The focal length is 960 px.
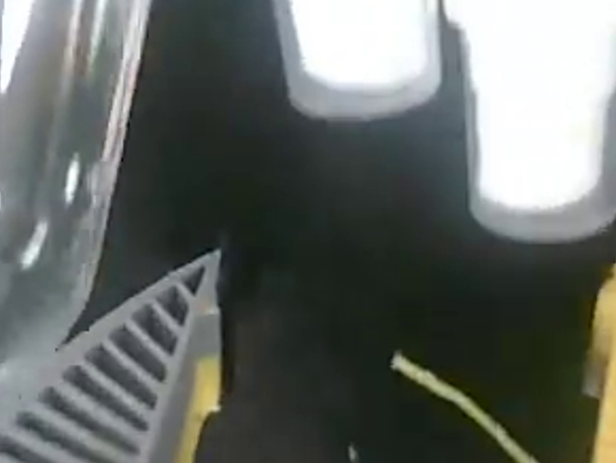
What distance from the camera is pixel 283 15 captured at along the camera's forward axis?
0.393 ft

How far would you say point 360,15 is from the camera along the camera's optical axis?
119 mm

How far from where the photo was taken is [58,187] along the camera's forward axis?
5.05 inches

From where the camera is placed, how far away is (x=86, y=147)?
127 millimetres

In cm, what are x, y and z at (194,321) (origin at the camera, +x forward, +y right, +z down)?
(11.3, -1.3, 1.0)

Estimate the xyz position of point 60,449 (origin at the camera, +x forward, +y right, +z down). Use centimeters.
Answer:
(9.6, -2.4, 2.1)

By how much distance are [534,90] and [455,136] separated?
12 millimetres

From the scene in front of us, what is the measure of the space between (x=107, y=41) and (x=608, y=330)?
0.232ft

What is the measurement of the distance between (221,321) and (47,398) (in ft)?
0.090

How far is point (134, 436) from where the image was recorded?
0.098m

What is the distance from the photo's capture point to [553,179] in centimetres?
12.5

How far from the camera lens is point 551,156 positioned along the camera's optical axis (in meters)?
0.124

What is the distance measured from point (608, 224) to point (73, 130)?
0.233 ft

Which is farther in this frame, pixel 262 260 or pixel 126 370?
pixel 262 260

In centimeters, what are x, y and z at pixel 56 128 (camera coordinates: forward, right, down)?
(12.6, -3.3, -1.3)

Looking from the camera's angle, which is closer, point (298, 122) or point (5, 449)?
point (5, 449)

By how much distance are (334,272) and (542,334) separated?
0.030m

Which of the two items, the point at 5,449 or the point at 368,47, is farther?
the point at 368,47

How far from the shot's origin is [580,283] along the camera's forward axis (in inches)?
5.13

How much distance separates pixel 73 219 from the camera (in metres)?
0.130

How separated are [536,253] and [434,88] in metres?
0.027
